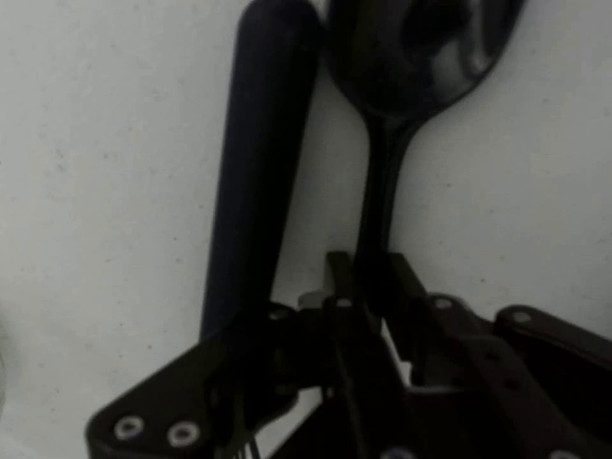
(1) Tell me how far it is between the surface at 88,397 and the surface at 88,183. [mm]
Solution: Approx. 88 mm.
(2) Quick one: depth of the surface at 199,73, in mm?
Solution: Approx. 139 mm.
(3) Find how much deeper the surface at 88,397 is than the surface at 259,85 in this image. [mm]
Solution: Approx. 57 mm.
